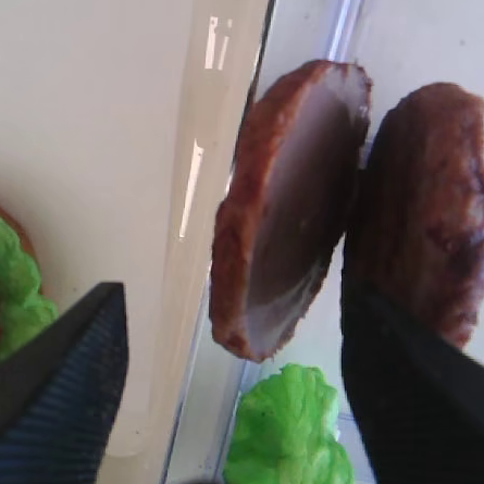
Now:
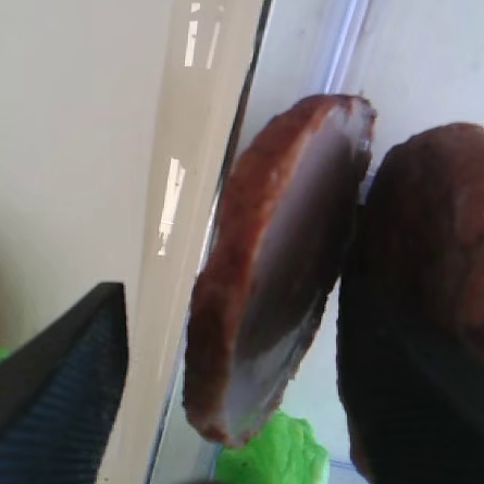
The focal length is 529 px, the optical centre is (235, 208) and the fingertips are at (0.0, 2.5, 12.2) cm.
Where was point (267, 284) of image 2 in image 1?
[277, 211]
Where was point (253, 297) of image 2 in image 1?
[266, 219]
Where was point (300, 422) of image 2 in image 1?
[312, 369]
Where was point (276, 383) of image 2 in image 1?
[289, 316]
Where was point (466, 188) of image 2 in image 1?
[436, 129]
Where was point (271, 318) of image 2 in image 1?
[282, 250]
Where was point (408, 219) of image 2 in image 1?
[394, 166]
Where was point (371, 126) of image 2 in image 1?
[368, 94]
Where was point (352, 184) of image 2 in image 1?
[353, 147]
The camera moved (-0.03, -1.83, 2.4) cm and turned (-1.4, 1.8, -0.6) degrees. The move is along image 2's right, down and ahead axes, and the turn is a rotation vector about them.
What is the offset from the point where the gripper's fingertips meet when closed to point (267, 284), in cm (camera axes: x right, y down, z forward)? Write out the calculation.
Match in image 1: (277, 211)
Lens distortion: small
With the camera's turn undone = (277, 211) rotated by (1.4, -1.8, 0.6) degrees = (260, 198)
Parallax in y = 198 - 284 = -86 px
Pixels from centre = 198 - 208 = -10 px
Depth = (focal length · move down - pixels from centre · move ahead) / parallax = (529 · (-1.83) - (-10) · 2.4) / (-86) = (-968.07 - (-24)) / (-86) = -944.07 / (-86) = 11.0 cm
Right of the camera = (x - centre x) · depth / focal length = (267 - 235) · 11.0 / 529 = 0.7 cm
Down from the camera = (y - centre y) · depth / focal length = (284 - 208) · 11.0 / 529 = 1.6 cm
From the fingertips = (right, down, depth) - fingertips = (0.7, 1.6, 11.0) - (0.0, 2.5, 12.2) = (0.7, -0.9, -1.2) cm
Is that point where the fingertips would close? maybe
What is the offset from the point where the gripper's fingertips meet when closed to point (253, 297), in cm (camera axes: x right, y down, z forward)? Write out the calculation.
Match in image 1: (266, 219)
Lens distortion: small
With the camera's turn undone = (266, 219) rotated by (1.4, -1.8, 0.6) degrees = (249, 206)
Parallax in y = 206 - 297 = -91 px
Pixels from centre = 206 - 208 = -2 px
Depth = (focal length · move down - pixels from centre · move ahead) / parallax = (529 · (-1.83) - (-2) · 2.4) / (-91) = (-968.07 - (-4.8)) / (-91) = -963.27 / (-91) = 10.6 cm
Right of the camera = (x - centre x) · depth / focal length = (253 - 235) · 10.6 / 529 = 0.4 cm
Down from the camera = (y - centre y) · depth / focal length = (297 - 208) · 10.6 / 529 = 1.8 cm
From the fingertips = (right, down, depth) - fingertips = (0.4, 1.8, 10.6) - (0.0, 2.5, 12.2) = (0.4, -0.7, -1.6) cm
Is that point where the fingertips would close? maybe
